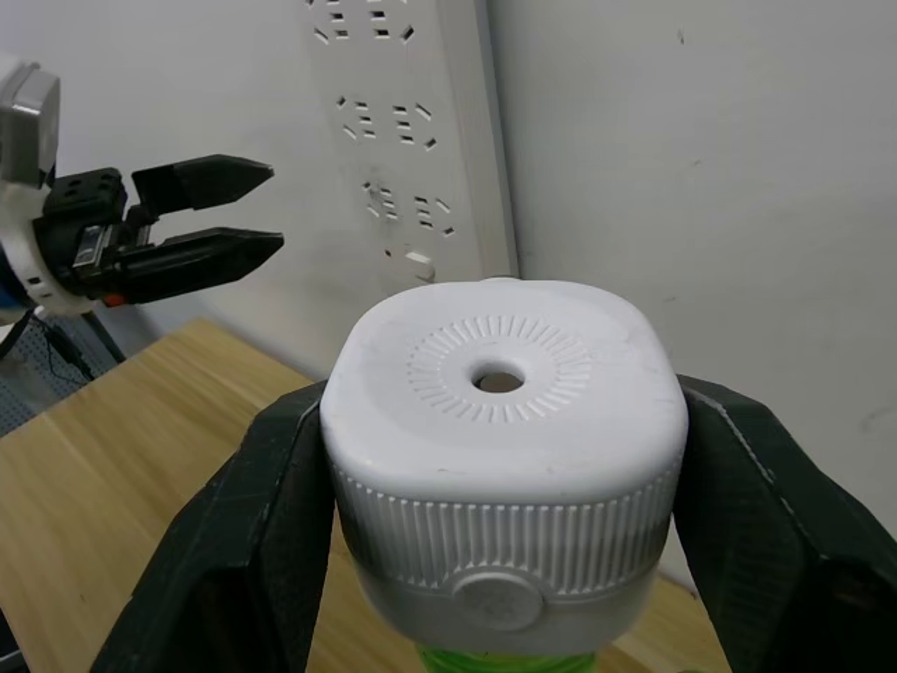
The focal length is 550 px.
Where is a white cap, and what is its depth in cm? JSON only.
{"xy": [506, 515], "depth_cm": 6.9}
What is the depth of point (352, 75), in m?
0.23
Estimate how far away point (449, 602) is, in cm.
7.8
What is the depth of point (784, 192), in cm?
18.4
